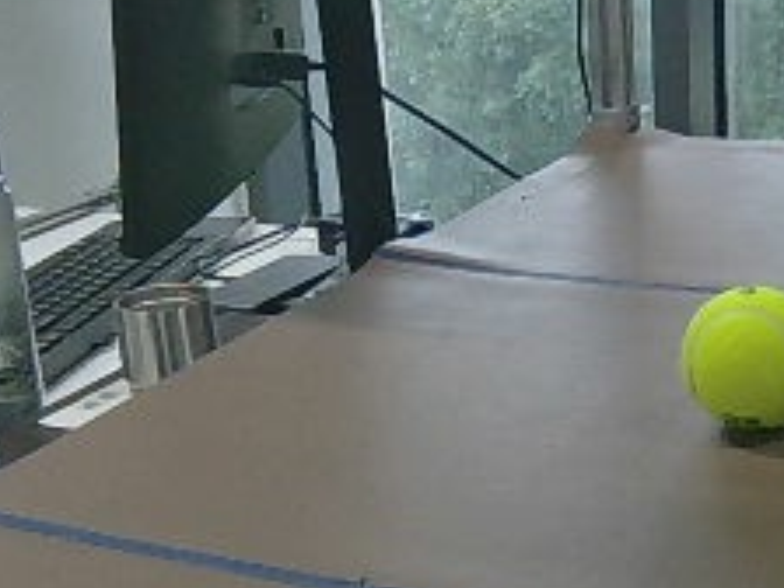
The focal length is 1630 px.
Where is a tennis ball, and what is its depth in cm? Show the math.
Location: (754, 344)
Endpoints: (757, 288), (757, 428)
Apparent size = 428 - 288 = 140 px
True size ~ 6.4 cm
Depth = focal length * true size / apparent size = 1630 * 6.4 / 140 = 74.5 cm
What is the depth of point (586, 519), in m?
0.679
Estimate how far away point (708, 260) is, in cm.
103.7
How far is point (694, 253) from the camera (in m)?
1.047
